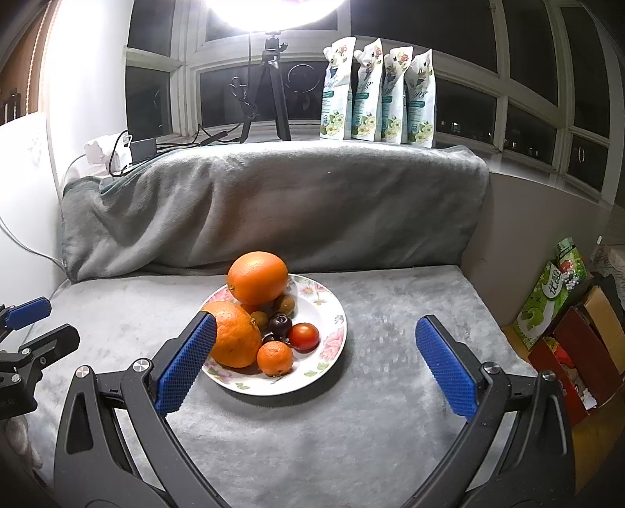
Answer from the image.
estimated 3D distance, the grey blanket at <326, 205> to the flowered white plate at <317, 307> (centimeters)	13.8
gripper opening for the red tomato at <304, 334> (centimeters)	3.3
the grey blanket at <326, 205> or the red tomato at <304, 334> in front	red tomato
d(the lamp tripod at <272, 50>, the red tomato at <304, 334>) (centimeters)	44.4
